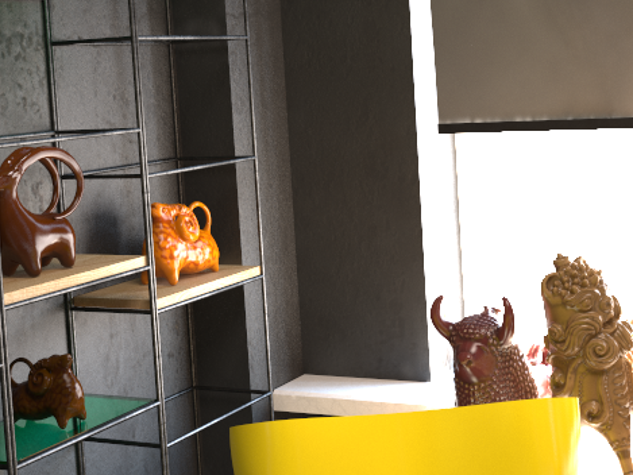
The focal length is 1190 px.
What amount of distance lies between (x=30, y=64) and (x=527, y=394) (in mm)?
1446

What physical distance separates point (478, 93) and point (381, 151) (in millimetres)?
358

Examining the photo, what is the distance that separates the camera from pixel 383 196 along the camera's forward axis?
11.7ft

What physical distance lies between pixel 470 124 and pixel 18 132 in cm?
123

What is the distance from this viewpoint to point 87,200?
10.5 feet

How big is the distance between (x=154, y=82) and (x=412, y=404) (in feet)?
3.82

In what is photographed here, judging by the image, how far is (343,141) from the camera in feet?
11.8

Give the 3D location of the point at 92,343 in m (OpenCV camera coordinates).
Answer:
(-0.58, 0.27, 3.22)

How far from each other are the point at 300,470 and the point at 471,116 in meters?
1.53

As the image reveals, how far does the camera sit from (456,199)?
3.73 m

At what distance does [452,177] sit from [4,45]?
4.70ft

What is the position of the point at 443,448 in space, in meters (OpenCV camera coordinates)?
(0.23, 0.38, 2.19)

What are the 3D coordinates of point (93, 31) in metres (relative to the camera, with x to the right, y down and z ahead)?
(-0.58, -0.54, 3.19)

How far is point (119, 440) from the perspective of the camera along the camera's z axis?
10.2 ft

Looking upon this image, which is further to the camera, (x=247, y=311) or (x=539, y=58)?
(x=247, y=311)

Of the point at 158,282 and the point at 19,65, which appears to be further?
the point at 158,282

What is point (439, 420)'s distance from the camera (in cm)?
221

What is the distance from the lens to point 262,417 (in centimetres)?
360

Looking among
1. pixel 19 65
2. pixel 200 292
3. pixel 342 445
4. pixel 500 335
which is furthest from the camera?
pixel 200 292

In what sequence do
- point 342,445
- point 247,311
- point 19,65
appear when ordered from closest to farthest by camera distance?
point 342,445
point 19,65
point 247,311

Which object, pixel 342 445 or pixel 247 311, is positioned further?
pixel 247 311

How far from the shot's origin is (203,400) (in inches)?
143

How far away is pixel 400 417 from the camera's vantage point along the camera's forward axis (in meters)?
2.22
